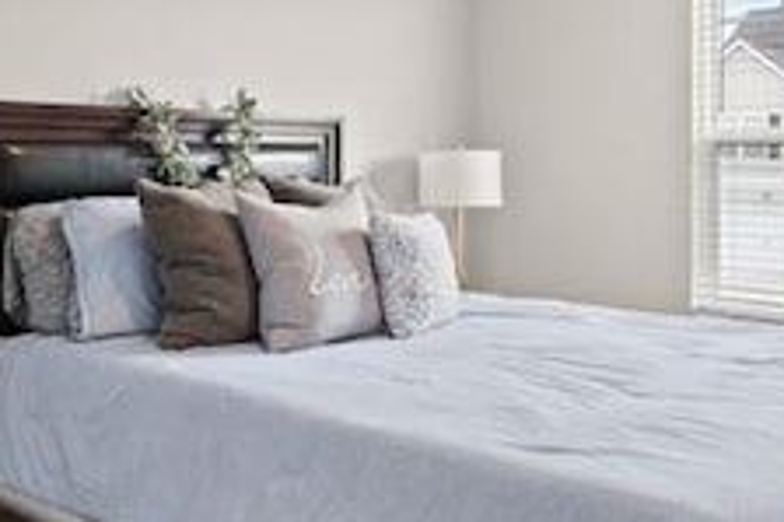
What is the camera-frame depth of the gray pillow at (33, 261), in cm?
270.9
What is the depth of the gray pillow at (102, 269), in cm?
268.9
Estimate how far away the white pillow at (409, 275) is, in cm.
285.5
